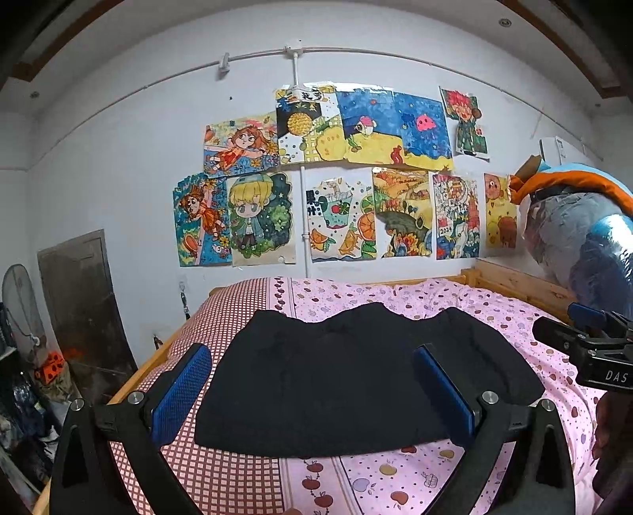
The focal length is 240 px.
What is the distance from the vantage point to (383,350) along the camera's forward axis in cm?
39.7

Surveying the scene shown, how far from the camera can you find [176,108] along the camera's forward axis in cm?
77.4

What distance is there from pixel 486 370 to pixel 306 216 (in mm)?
781

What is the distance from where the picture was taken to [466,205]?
91.7 cm

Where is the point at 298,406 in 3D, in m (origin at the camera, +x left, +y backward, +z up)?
(0.018, -0.281, -0.167)

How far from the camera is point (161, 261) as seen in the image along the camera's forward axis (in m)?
0.923

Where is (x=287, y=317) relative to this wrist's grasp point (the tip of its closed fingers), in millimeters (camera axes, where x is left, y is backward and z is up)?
(49, -343, -48)

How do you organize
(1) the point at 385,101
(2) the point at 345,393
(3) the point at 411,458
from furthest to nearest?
(1) the point at 385,101
(2) the point at 345,393
(3) the point at 411,458

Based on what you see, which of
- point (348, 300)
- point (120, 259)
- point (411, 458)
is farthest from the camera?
point (120, 259)

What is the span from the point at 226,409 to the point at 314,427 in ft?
0.363

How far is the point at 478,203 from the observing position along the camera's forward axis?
36.12 inches

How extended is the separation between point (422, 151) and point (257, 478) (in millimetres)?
1129

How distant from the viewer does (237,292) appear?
63.7 cm

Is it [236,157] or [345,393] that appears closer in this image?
[345,393]

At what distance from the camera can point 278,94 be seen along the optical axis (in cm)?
79.3

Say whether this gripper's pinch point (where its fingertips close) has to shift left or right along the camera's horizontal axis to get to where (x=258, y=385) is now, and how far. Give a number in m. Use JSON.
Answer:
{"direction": "left", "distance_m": 0.073}

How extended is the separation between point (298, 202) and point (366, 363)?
26.93 inches

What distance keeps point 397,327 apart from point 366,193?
62.1 centimetres

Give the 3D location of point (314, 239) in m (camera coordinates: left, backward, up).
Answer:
(-0.008, -0.930, 0.137)

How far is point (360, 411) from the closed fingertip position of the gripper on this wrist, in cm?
20.3

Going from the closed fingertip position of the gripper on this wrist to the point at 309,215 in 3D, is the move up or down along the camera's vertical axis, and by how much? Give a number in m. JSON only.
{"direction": "up", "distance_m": 0.262}

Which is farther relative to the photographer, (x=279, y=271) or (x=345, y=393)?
(x=279, y=271)

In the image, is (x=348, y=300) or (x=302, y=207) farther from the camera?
(x=302, y=207)

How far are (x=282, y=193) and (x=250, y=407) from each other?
2.565 ft

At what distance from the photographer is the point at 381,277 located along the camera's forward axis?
3.192 feet

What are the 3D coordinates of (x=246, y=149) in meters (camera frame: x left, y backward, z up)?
(0.258, -0.839, 0.492)

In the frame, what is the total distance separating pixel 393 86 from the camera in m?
0.794
